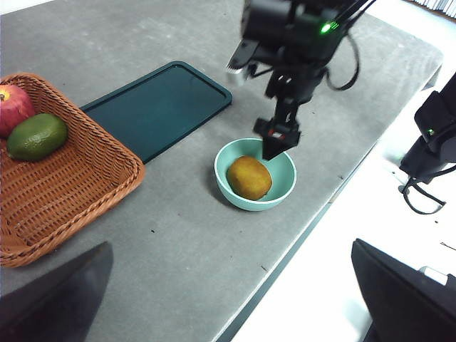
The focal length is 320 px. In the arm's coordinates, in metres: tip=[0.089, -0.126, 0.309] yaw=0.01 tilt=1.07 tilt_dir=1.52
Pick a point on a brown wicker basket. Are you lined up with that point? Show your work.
Brown wicker basket: pixel (51, 196)
Going straight down, the gripper lands: below the picture
Offset right in the picture ≈ -0.222 m
Offset up in the picture ≈ 0.208 m
Picture right, in the arm's axes = (cos(yaw), sin(yaw)) = (cos(0.01), sin(0.01)) = (1.000, 0.010)
Picture up, in the arm's axes = (-sin(yaw), cos(yaw)) = (-0.010, 1.000)
Move = offset right × picture right + offset up × picture up = -0.222 × (1.000, 0.010) + 0.208 × (-0.010, 1.000) = (-0.224, 0.206) m
New position = tip + move = (0.089, -0.126) + (-0.224, 0.206) = (-0.135, 0.080) m
Distance to move = √((-0.224)² + 0.206²) = 0.304 m
Lined up (within 0.02 m)? 0.304 ≥ 0.02, so no
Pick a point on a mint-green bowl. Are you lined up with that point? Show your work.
Mint-green bowl: pixel (281, 167)
Going straight down, the gripper lands: below the picture
Offset right in the picture ≈ 0.101 m
Offset up in the picture ≈ 0.275 m
Picture right, in the arm's axes = (cos(yaw), sin(yaw)) = (cos(0.01), sin(0.01)) = (1.000, 0.010)
Picture up, in the arm's axes = (-sin(yaw), cos(yaw)) = (-0.010, 1.000)
Move = offset right × picture right + offset up × picture up = 0.101 × (1.000, 0.010) + 0.275 × (-0.010, 1.000) = (0.098, 0.276) m
New position = tip + move = (0.089, -0.126) + (0.098, 0.276) = (0.187, 0.150) m
Distance to move = √(0.098² + 0.276²) = 0.293 m
Lined up (within 0.02 m)? 0.293 ≥ 0.02, so no
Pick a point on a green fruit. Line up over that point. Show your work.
Green fruit: pixel (40, 135)
Going straight down, the gripper lands: below the picture
Offset right in the picture ≈ -0.244 m
Offset up in the picture ≈ 0.274 m
Picture right, in the arm's axes = (cos(yaw), sin(yaw)) = (cos(0.01), sin(0.01)) = (1.000, 0.010)
Picture up, in the arm's axes = (-sin(yaw), cos(yaw)) = (-0.010, 1.000)
Move = offset right × picture right + offset up × picture up = -0.244 × (1.000, 0.010) + 0.274 × (-0.010, 1.000) = (-0.247, 0.272) m
New position = tip + move = (0.089, -0.126) + (-0.247, 0.272) = (-0.158, 0.146) m
Distance to move = √((-0.247)² + 0.272²) = 0.367 m
Lined up to begin with (within 0.02 m)? 0.367 ≥ 0.02, so no
